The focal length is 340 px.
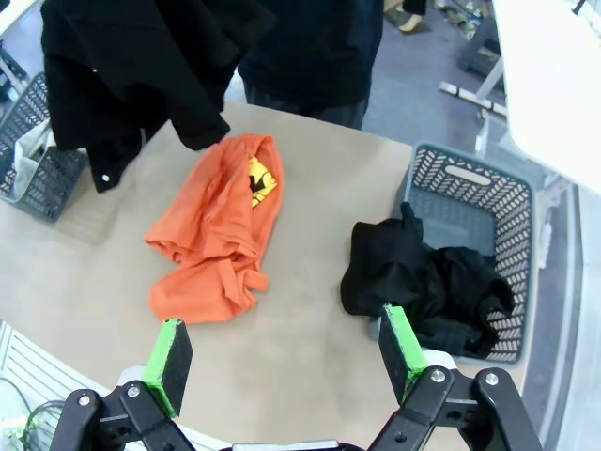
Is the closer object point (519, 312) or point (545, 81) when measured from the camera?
point (519, 312)

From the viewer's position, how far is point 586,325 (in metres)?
1.244

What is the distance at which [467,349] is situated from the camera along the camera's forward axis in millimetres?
461

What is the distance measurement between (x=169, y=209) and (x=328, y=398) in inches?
15.36

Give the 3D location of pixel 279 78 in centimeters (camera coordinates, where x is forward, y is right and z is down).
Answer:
(71.5, -4.6, -35.4)

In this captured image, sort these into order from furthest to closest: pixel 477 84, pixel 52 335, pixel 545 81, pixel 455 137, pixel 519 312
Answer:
pixel 477 84
pixel 455 137
pixel 545 81
pixel 52 335
pixel 519 312

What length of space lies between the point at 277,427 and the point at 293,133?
513 millimetres

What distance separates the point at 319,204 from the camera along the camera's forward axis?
583mm

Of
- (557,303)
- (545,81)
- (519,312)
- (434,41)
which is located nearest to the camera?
(519,312)

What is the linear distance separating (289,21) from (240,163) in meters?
0.293

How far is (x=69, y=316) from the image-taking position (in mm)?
506

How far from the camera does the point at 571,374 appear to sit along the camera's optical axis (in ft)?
4.058

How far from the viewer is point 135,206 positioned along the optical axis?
577 mm

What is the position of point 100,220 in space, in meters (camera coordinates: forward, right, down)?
(0.567, -0.373, -0.028)

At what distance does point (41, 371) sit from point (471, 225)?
89.4cm

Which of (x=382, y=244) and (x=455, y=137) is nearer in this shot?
(x=382, y=244)

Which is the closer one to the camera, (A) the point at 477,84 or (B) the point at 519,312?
(B) the point at 519,312

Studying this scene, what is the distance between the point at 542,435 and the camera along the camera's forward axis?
116.5cm

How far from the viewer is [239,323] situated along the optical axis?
514 millimetres

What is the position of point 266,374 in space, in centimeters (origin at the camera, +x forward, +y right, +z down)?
(48.9, -5.1, 21.2)

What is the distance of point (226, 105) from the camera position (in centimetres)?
65.6

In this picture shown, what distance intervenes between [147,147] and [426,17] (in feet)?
8.175

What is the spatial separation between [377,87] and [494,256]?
1563 mm
